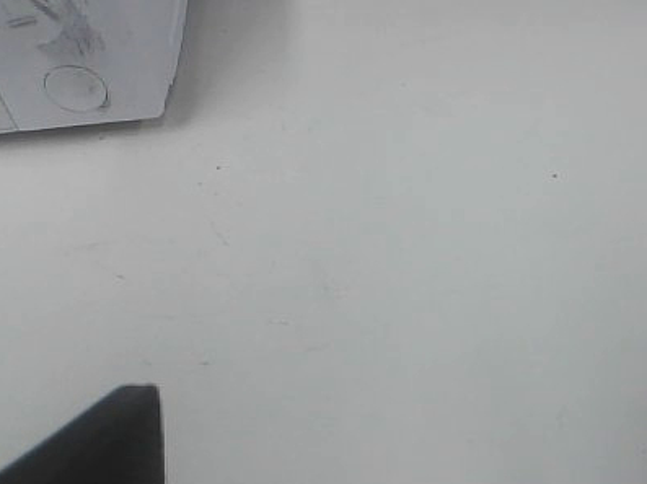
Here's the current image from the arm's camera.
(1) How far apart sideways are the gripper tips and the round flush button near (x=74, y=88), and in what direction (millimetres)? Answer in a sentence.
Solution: I need to move sideways to line up with the round flush button near (x=74, y=88), and the move is 196 millimetres to the left.
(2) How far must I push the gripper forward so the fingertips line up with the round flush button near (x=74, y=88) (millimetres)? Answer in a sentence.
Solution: Depth-wise, along the approach, the round flush button near (x=74, y=88) lies in front of the fingers by 396 millimetres.
